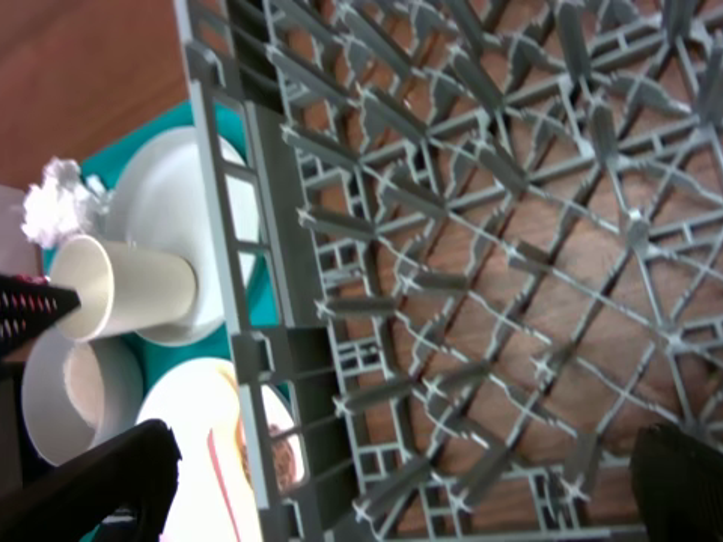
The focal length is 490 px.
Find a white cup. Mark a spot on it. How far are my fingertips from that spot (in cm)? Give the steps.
Where the fingertips would meet: at (403, 447), depth ≈ 9.5 cm
White cup: at (131, 280), depth ≈ 35.1 cm
Forward = object depth − fingertip depth = 35.1 − 9.5 = 25.6 cm
Right of the fingertips ≈ -19.6 cm
Down from the fingertips ≈ -2.6 cm
Distance = √(forward² + right² + down²) = √(25.6² + (-19.6)² + (-2.6)²) = 32.3 cm
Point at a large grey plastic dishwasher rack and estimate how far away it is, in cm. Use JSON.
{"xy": [356, 505], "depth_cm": 24.1}
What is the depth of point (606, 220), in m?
0.28
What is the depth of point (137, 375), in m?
0.43
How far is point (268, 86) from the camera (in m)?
0.36
